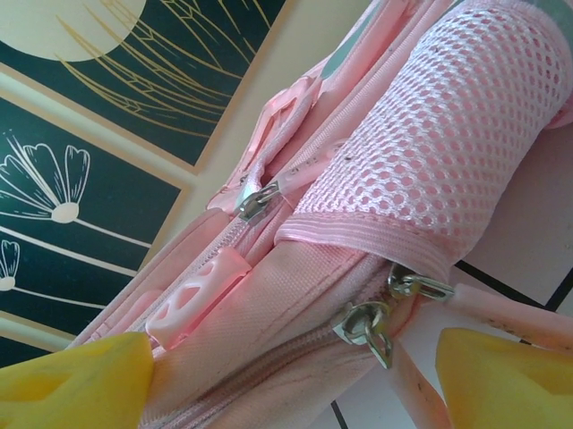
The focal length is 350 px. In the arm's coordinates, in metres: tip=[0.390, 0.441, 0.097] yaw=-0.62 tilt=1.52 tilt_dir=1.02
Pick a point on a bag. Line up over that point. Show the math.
Bag: pixel (283, 326)
Going straight down, the gripper lands at: (346, 372)
Offset right in the image ≈ 0.000 m
Offset up in the image ≈ 0.006 m
Image right, in the arm's axes = (cos(yaw), sin(yaw)) = (cos(-0.62), sin(-0.62)) = (0.814, -0.581)
Image up, in the arm's axes = (-sin(yaw), cos(yaw)) = (0.581, 0.814)
Move = offset right × image right + offset up × image up = 0.000 × (0.814, -0.581) + 0.006 × (0.581, 0.814) = (0.003, 0.005) m
Goal = tip + move = (0.390, 0.441) + (0.003, 0.005) = (0.393, 0.446) m
Length of the move = √(0.003² + 0.005²) = 0.006 m
Lined up to begin with (within 0.02 m)? 0.006 < 0.02, so yes
